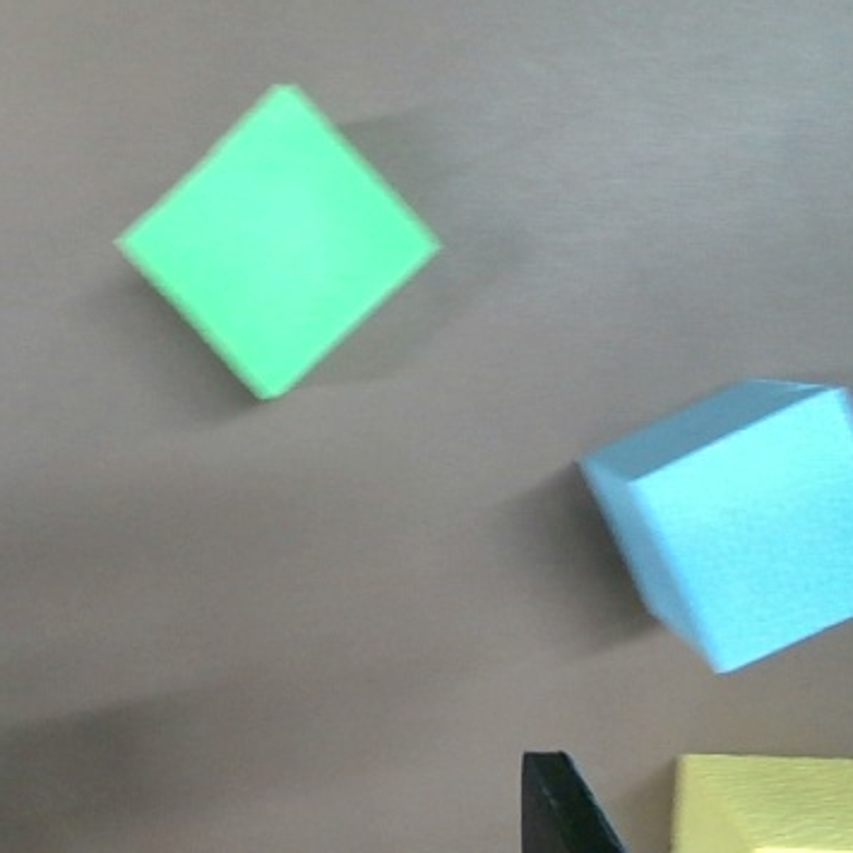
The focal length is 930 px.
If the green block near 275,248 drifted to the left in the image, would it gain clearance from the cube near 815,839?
Yes.

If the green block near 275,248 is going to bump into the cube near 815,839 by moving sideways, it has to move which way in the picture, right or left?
Right.

